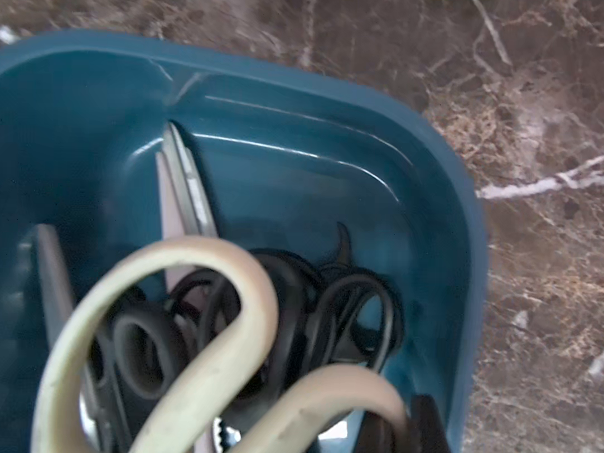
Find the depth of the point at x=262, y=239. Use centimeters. 17.8 centimeters
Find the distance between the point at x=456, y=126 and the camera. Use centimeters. 16.4 centimeters
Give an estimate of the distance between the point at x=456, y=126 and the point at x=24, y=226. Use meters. 0.172 meters
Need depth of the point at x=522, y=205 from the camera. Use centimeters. 16.2 centimeters
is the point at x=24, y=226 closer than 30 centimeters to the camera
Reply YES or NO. YES
